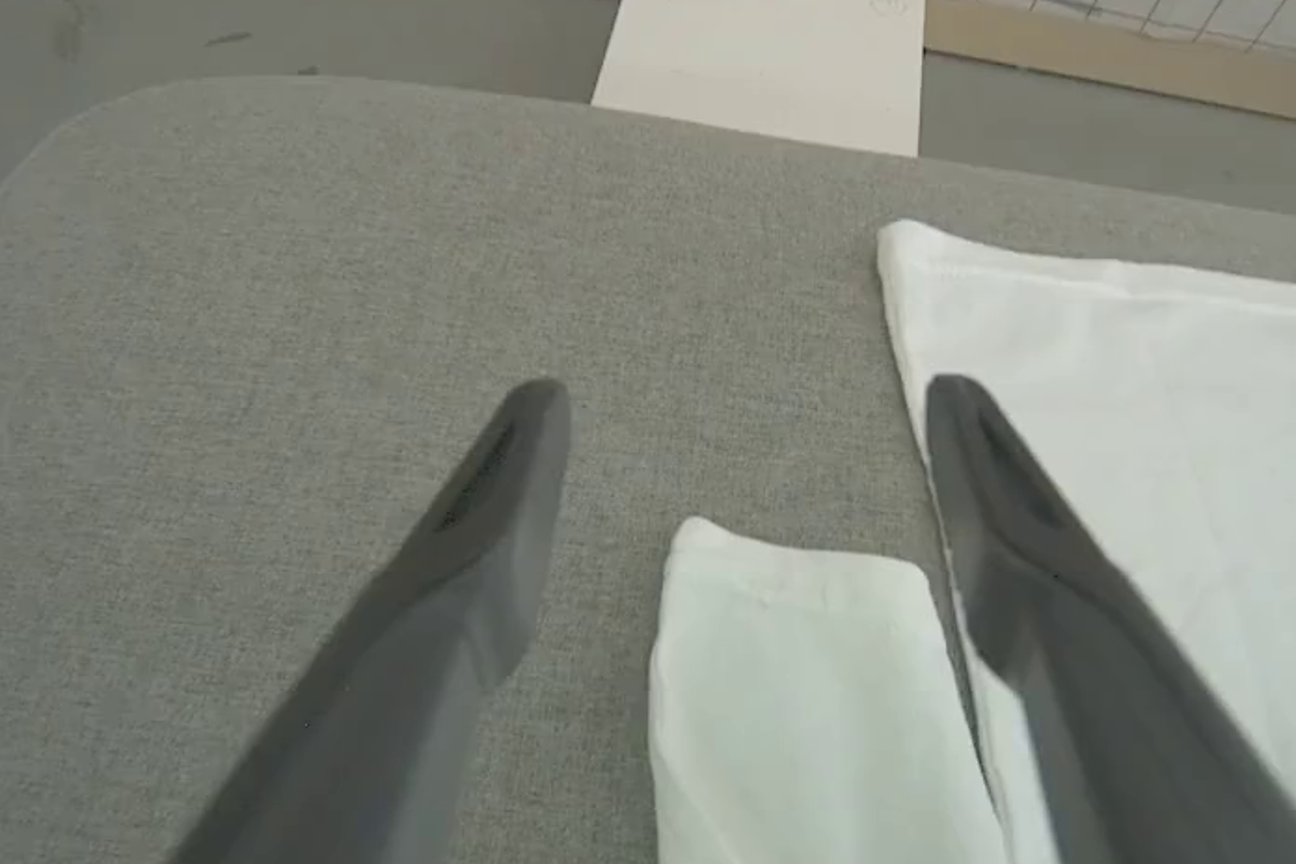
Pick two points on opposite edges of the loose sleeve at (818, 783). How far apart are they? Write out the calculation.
Physical size ≈ 7.6 cm
Edge pixels: (654, 783), (982, 783)
Apparent size = 982 − 654 = 328 px
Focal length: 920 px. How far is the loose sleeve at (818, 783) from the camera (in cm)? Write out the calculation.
Depth = focal length × physical size ÷ apparent size = 920 × 7.6 ÷ 328 = 21.3 cm
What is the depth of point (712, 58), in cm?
64.4
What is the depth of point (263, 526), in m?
0.24
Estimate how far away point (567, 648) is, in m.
0.22
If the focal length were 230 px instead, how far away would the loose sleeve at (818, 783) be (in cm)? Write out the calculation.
Depth = focal length × physical size ÷ apparent size = 230 × 7.6 ÷ 328 = 5.3 cm
